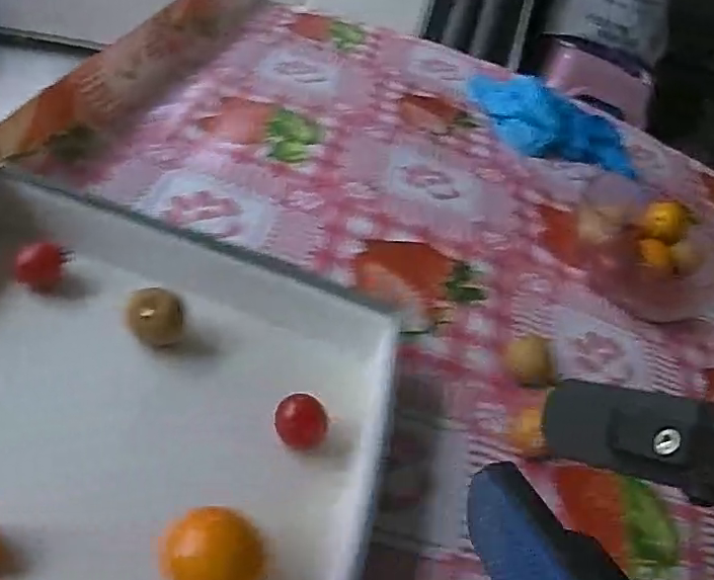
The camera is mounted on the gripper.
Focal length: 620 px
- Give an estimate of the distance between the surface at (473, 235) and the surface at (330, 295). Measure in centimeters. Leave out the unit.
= 16.2
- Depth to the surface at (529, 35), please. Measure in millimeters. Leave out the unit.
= 1326
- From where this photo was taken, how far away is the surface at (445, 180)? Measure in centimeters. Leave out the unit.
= 45.7
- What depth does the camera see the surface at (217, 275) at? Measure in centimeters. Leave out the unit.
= 28.5
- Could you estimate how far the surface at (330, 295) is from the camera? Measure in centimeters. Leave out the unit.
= 28.3
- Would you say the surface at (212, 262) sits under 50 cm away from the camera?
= yes
